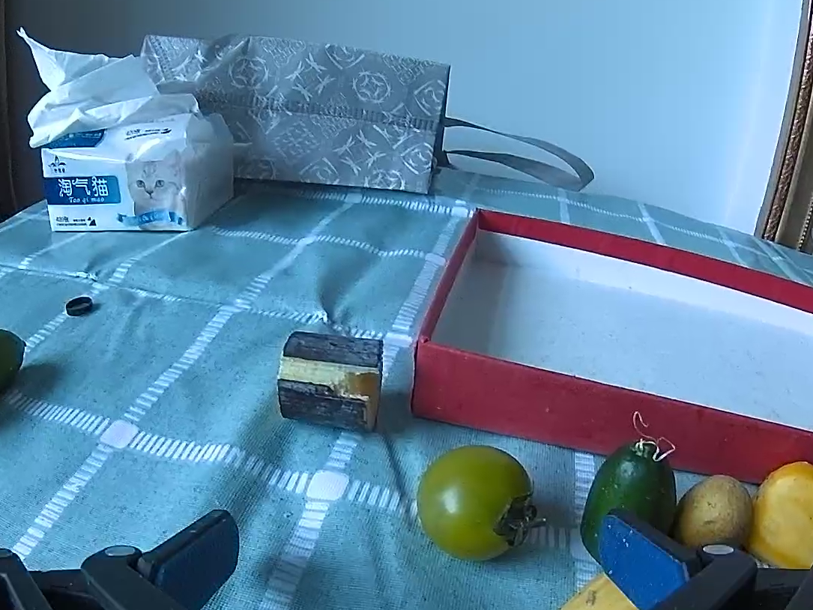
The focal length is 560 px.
**Looking from the camera, where would a wedge on the green tomato at <473, 495> stop it from drifting sideways into the tissue pack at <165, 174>, right or left?**
left

**If a sheet were pulled sideways across the picture so it covered the tissue pack before the green tomato at <473, 495>, which side would it come from, left or right?**
left

**Someone ordered these by distance from the lens, farthest first: the tissue pack, then the green tomato at <473, 495>. Is that correct or wrong?**
correct

